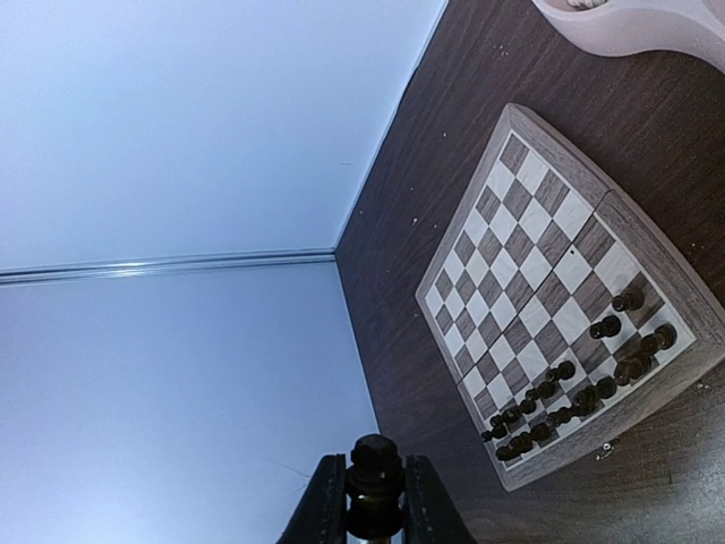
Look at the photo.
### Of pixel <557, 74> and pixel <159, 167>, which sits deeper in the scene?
pixel <159, 167>

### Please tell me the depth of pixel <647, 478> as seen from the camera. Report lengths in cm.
22.1 centimetres

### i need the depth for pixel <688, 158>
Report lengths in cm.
19.5 centimetres

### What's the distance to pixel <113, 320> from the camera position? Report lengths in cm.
73.0 centimetres

